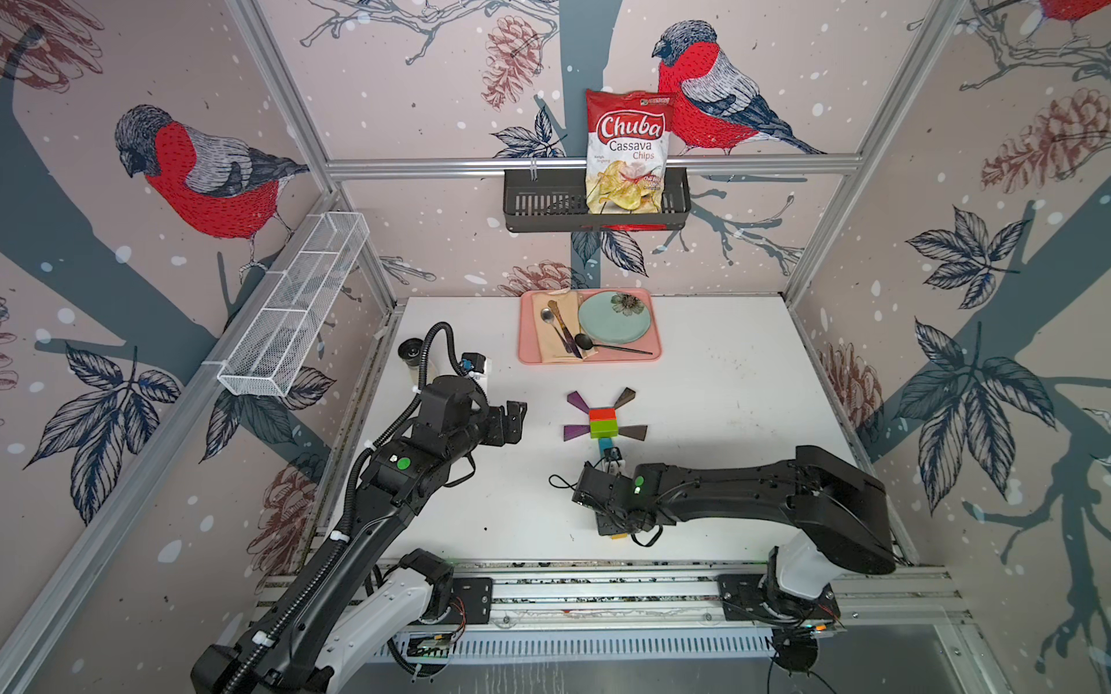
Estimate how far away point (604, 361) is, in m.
1.08
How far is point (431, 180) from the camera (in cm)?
100.5
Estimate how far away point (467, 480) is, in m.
0.63
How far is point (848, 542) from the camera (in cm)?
43.2
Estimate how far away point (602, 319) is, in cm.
116.3
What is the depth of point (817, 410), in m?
1.00
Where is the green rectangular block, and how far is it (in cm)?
(601, 428), 94.4 cm
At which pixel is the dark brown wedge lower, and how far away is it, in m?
(628, 394), 0.992 m
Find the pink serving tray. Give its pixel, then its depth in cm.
(648, 346), 111.9 cm
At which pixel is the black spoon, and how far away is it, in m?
(582, 340), 1.115 m
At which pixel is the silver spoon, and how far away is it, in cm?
(547, 315), 116.5 cm
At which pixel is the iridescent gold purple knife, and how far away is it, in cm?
(552, 302), 121.0 cm
